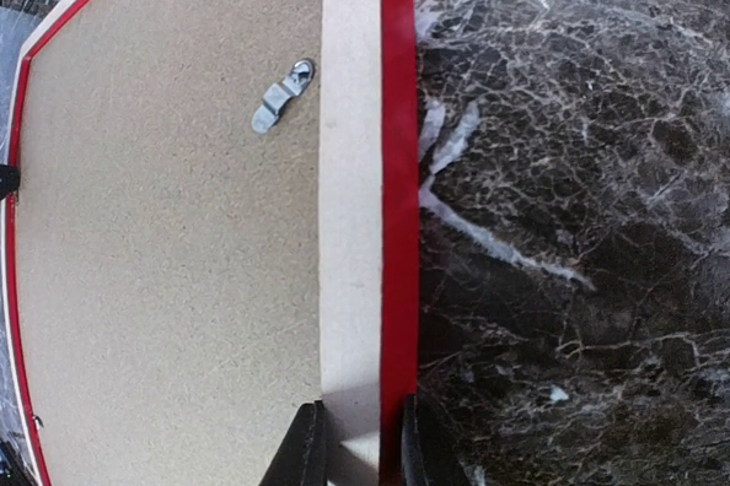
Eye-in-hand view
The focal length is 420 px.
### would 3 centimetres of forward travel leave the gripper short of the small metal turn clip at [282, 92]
Yes.

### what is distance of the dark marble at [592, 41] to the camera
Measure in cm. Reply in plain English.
The depth is 8.2 centimetres.

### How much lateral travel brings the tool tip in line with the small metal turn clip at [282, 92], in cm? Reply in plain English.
My estimate is 2.3 centimetres left.

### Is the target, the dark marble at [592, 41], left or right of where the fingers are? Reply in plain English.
For the dark marble at [592, 41], it's right.

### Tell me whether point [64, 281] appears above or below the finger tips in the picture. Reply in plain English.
Point [64, 281] appears above the finger tips in the picture.

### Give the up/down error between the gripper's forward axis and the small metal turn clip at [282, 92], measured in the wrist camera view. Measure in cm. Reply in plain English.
It's 6.7 centimetres up.

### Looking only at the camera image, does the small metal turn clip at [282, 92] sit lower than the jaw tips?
No.

